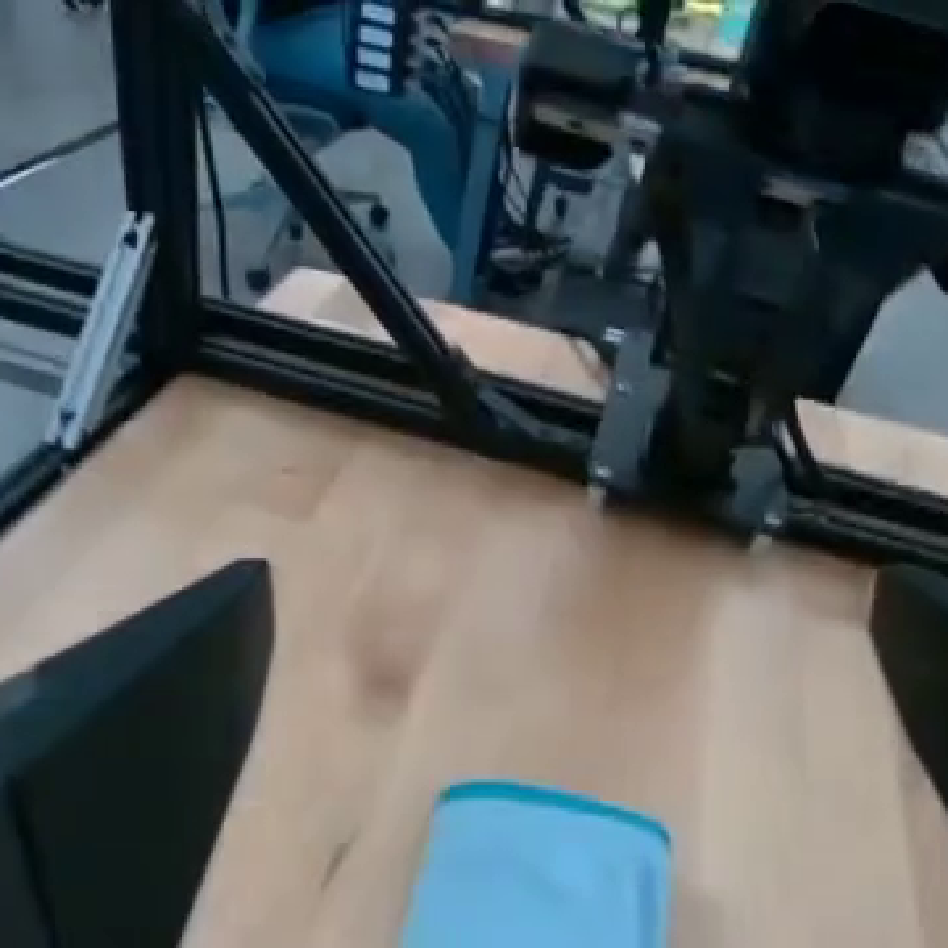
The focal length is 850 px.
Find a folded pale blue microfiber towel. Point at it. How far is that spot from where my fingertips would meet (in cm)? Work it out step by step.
Where the fingertips would meet: pixel (563, 622), depth ≈ 10.9 cm
Folded pale blue microfiber towel: pixel (541, 865), depth ≈ 33.7 cm
Forward = object depth - fingertip depth = 33.7 - 10.9 = 22.8 cm
Right of the fingertips ≈ 1.4 cm
Down from the fingertips ≈ 13.6 cm
Distance = √(forward² + right² + down²) = √(22.8² + 1.4² + 13.6²) = 26.6 cm
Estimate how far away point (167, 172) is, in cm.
51.7
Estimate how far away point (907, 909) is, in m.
0.362
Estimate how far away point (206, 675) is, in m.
0.090
